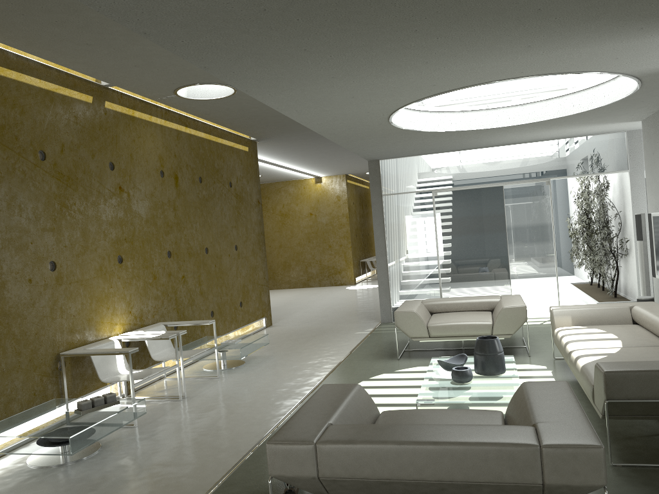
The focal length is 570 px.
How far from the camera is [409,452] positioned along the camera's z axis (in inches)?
98.7

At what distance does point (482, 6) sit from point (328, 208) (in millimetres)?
13939

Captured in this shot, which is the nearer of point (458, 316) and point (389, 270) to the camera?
point (458, 316)

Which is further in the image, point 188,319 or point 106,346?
point 188,319

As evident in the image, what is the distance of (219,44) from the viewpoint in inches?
133

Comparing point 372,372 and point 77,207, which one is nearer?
point 77,207

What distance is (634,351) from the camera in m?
4.41

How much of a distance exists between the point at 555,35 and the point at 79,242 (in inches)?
177

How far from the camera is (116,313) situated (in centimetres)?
598

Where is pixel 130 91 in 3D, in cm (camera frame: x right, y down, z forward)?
(-222, -173, 635)

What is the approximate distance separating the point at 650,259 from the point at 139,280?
23.5 feet

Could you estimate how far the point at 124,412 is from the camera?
14.6 feet

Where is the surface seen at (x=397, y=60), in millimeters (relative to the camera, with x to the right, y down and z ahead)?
(477, -1308, 4007)

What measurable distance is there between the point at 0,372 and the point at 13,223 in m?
1.21

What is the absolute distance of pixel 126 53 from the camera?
5.12m

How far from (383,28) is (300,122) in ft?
8.49

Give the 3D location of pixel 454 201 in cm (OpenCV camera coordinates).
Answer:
(198, -72, 909)

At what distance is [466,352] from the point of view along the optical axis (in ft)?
22.2

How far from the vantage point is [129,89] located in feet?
20.6

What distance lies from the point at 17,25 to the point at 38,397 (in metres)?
3.01

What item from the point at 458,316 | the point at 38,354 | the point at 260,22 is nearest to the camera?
the point at 260,22

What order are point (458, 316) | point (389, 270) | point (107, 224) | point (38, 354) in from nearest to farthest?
point (38, 354)
point (107, 224)
point (458, 316)
point (389, 270)

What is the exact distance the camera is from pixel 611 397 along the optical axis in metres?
3.40
